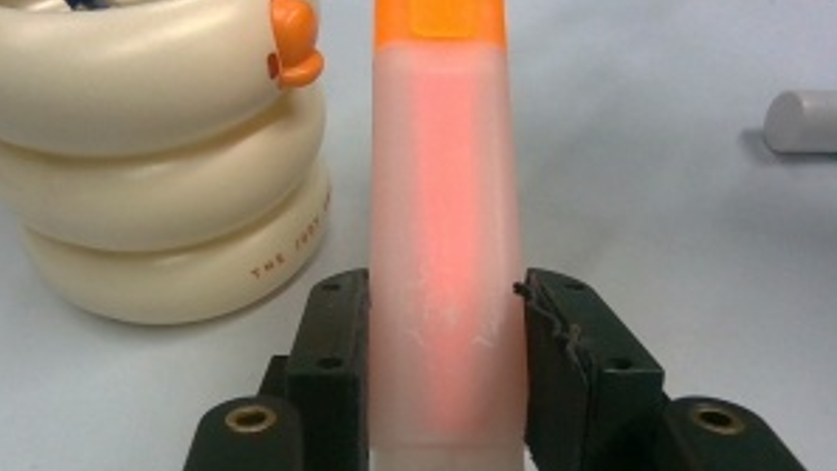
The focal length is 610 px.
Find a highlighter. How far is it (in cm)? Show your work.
Position in the image: (443, 263)
Opposite edges: (373, 225), (517, 225)
Size in the image = 517 − 373 = 144 px
Actual size ≈ 2.2 cm
Distance from the camera = focal length × actual size ÷ size in the image = 610 × 2.2 ÷ 144 = 9.3 cm
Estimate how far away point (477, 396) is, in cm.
8.3
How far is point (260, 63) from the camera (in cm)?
14.5
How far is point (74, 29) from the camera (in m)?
0.127
